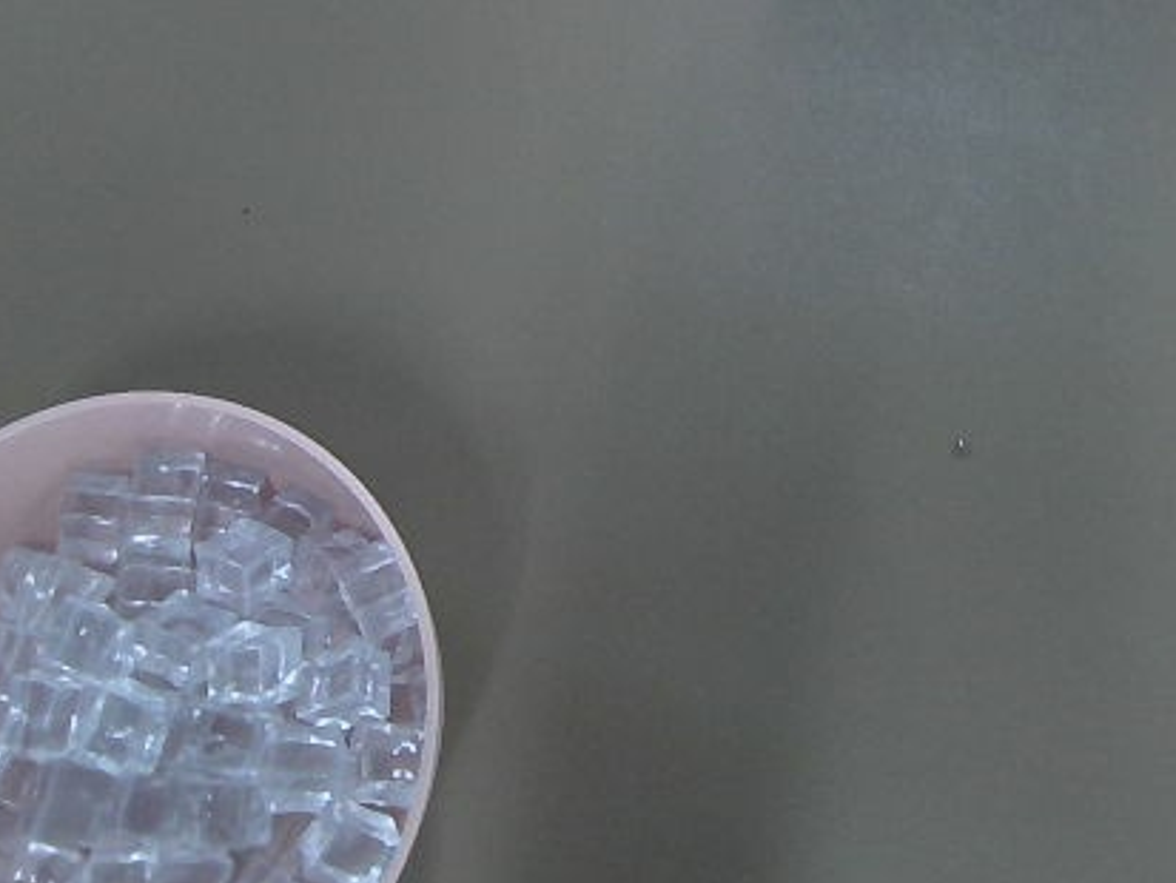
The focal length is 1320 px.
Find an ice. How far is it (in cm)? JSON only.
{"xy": [351, 841], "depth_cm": 40.5}
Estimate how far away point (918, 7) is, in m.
0.550
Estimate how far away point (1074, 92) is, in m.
0.534
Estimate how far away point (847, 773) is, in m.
0.461
